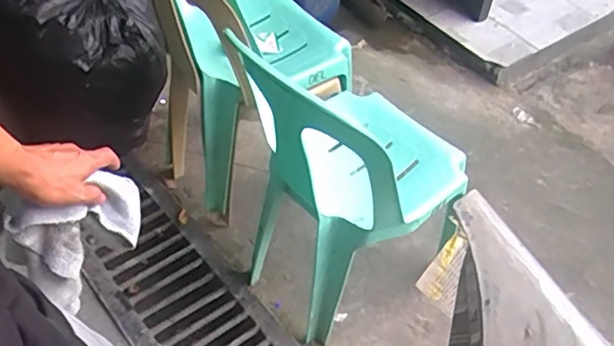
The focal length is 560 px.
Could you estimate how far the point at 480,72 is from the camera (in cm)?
217.1

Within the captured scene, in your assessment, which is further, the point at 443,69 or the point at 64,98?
the point at 443,69

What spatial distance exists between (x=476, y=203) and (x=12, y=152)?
45.3 cm

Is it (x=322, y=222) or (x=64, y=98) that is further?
(x=64, y=98)

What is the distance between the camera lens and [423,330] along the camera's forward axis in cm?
141.9

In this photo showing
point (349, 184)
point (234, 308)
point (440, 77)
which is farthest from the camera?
point (440, 77)

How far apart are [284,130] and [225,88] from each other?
39.2 centimetres

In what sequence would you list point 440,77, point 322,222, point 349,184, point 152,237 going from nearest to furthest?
point 322,222, point 349,184, point 152,237, point 440,77

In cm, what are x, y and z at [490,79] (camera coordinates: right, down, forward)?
(71.5, -36.4, 217.0)

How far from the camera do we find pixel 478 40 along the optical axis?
2373 millimetres

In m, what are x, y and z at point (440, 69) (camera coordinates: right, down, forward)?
(0.517, -0.401, 2.172)

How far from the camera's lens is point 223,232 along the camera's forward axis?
156.9 centimetres

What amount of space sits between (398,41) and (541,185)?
793mm

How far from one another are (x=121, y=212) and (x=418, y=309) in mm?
939

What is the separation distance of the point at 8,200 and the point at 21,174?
0.302 feet

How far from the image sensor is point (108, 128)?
1.53m

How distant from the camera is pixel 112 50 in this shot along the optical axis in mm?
1487

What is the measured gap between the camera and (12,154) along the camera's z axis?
1.886ft

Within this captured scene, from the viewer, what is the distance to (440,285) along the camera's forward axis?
60.3cm

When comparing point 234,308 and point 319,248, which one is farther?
point 234,308

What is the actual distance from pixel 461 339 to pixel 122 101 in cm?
133.3

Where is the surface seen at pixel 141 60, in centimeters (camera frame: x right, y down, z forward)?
(-44.3, -30.2, 154.0)

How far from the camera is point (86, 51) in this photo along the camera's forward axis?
145.6 centimetres
